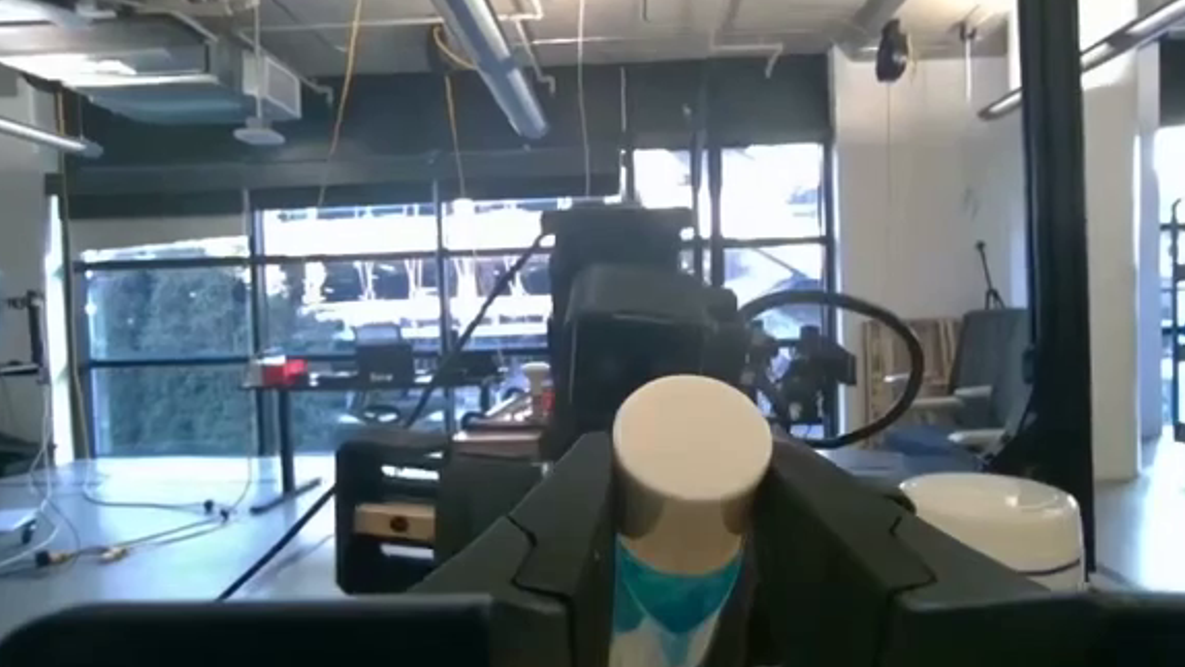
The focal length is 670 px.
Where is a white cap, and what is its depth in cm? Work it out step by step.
Pixel: (692, 438)
Endpoints: (692, 376), (692, 573)
Span in pixels = 573 - 376 = 197 px
Physical span ≈ 2.8 cm
Distance = focal length · physical span / span in pixels = 670 · 2.8 / 197 = 9.5 cm
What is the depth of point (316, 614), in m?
0.035
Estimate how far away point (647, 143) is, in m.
4.400
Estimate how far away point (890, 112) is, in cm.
422.2
